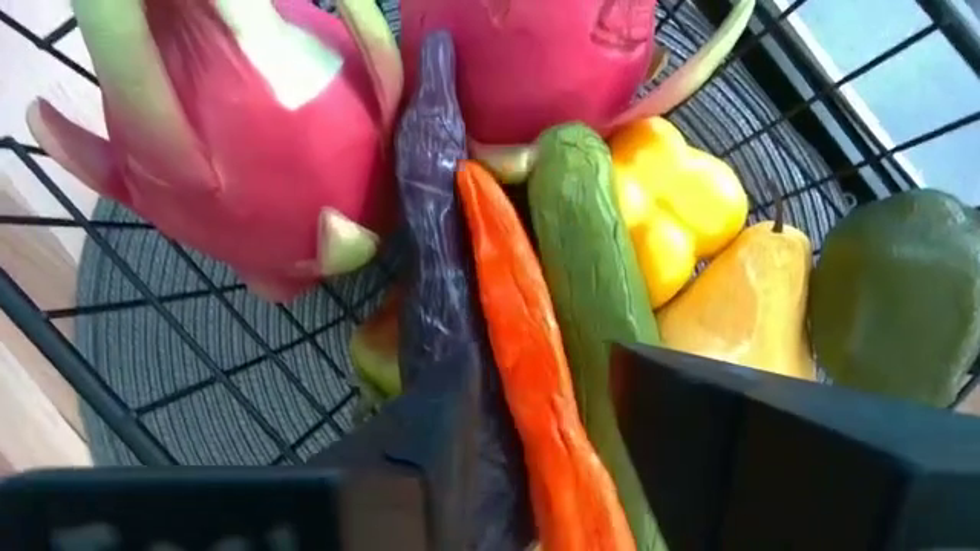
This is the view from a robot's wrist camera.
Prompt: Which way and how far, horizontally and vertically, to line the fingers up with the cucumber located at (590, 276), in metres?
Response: right: 0.015 m, up: 0.006 m

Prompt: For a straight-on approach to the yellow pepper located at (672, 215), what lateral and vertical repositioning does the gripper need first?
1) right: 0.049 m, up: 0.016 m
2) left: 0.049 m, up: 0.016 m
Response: 1)

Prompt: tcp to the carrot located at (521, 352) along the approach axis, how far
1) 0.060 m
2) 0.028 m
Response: 2)

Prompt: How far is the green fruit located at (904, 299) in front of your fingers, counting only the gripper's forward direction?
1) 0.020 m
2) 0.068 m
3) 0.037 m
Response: 3)

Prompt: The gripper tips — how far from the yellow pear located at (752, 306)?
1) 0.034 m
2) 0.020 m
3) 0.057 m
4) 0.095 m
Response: 4)

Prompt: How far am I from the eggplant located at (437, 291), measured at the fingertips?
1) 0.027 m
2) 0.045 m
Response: 2)

